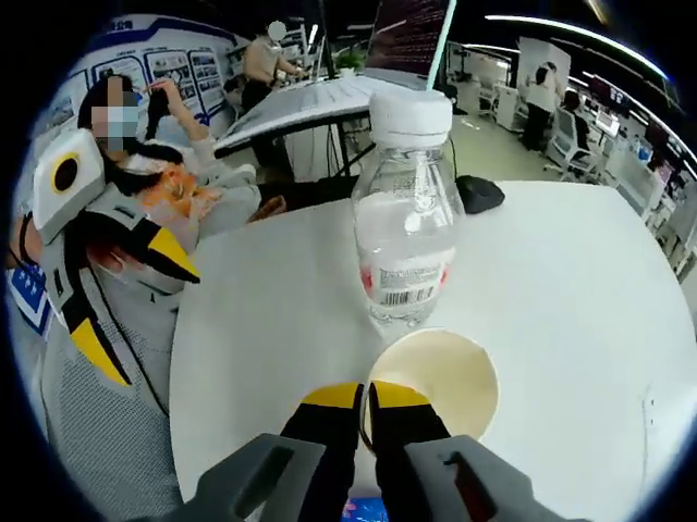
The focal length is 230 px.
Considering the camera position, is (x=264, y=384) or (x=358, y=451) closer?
(x=358, y=451)

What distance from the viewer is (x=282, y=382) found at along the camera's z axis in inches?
6.85

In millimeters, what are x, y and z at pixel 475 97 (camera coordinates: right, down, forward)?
(1934, -2956, 2665)

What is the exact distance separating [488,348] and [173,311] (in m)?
0.360

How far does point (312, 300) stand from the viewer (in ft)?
0.727

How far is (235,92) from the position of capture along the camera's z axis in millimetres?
2382

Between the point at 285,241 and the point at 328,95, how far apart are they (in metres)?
0.198

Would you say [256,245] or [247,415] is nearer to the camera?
[247,415]

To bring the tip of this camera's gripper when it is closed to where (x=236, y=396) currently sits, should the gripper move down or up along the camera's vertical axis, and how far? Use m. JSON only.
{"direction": "down", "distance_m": 0.057}

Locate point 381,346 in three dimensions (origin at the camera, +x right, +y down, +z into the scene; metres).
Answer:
(0.018, 0.063, 0.190)

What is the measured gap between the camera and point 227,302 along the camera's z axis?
0.741 feet

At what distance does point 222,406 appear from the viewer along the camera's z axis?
158 mm

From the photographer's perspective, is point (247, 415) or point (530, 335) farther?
point (530, 335)

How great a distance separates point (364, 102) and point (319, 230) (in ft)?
0.532

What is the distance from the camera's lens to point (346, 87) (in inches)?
9.36

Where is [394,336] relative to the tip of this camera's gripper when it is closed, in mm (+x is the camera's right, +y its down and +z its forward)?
(19, 0, 66)

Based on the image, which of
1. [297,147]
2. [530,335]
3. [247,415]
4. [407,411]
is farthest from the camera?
[297,147]

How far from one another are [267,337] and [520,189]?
450 mm

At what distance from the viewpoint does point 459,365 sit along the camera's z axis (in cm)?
10.9

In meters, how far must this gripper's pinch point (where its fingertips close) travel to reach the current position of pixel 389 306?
0.038

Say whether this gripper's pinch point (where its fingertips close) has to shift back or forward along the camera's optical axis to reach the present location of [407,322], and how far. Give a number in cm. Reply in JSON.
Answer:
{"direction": "forward", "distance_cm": 4.0}

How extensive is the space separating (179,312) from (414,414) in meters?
0.289

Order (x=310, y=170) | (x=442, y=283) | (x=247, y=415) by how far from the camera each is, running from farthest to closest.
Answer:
(x=310, y=170) > (x=247, y=415) > (x=442, y=283)

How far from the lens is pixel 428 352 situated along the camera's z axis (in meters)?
0.114

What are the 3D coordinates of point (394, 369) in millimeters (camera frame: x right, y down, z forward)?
(18, 50, 112)

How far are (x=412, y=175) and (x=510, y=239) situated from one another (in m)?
0.243

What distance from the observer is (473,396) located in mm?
98
